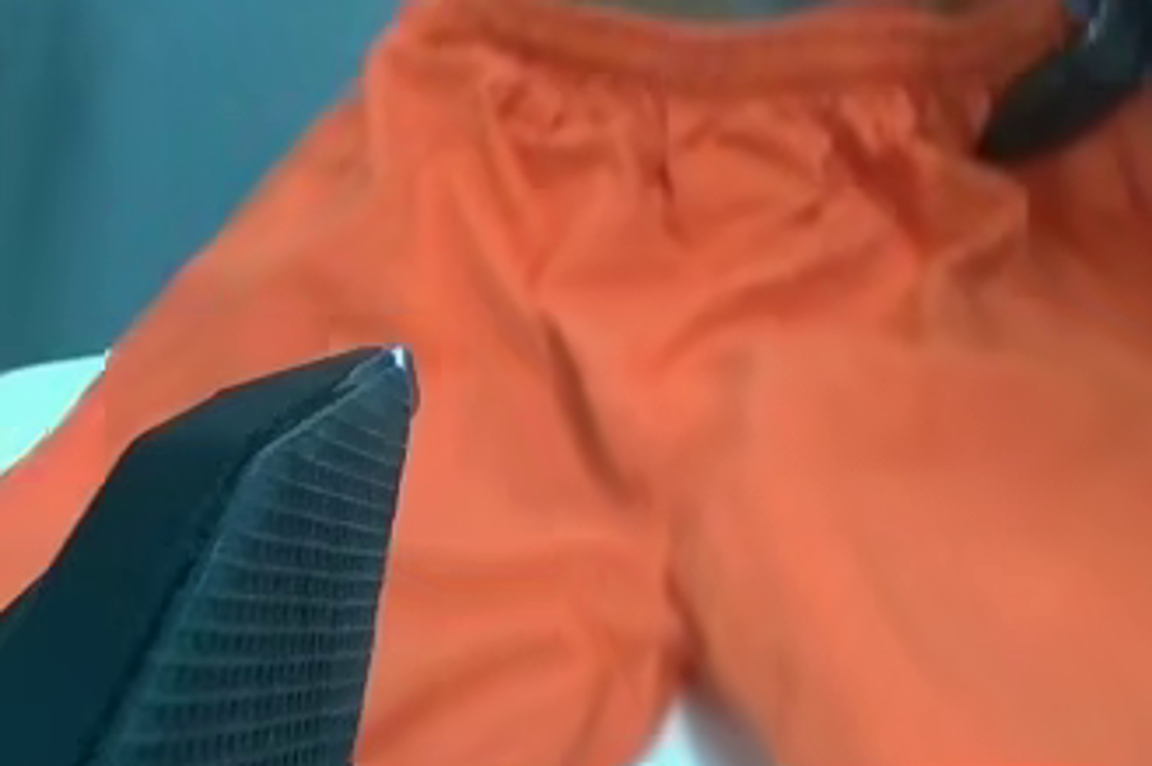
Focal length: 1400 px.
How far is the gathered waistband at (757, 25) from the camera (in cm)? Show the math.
True size ≈ 19.4 cm
Edge pixels: (453, 17), (1062, 33)
Apparent size = √((1062 − 453)² + (33 − 17)²) = 609 px
Depth = focal length × true size ÷ apparent size = 1400 × 19.4 ÷ 609 = 44.6 cm
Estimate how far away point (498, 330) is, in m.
0.405
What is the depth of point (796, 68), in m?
0.457
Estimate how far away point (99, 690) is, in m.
0.063
